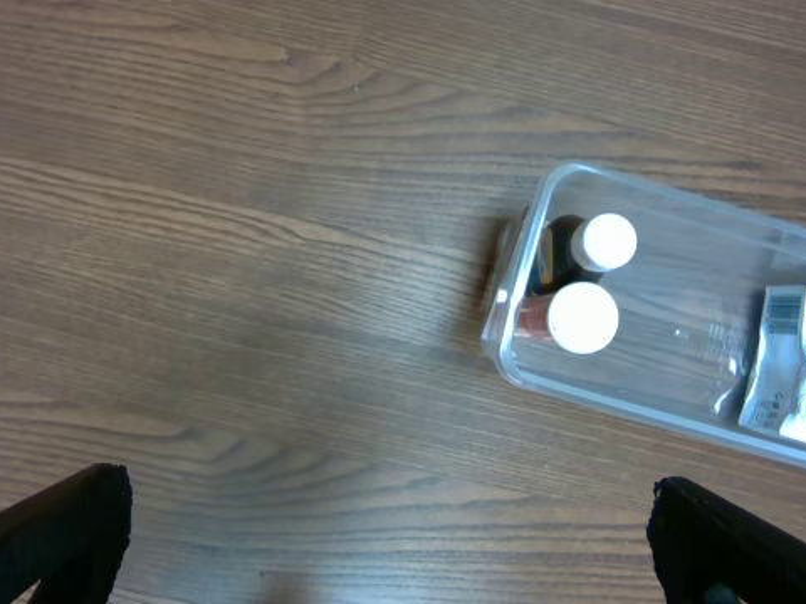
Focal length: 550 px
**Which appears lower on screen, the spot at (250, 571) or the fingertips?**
The spot at (250, 571).

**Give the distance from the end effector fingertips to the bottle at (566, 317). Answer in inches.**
Approx. 7.6 in.

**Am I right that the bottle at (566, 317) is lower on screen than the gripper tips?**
No.

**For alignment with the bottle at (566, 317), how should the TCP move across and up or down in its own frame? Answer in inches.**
3.4 in to the right, 2.0 in down.

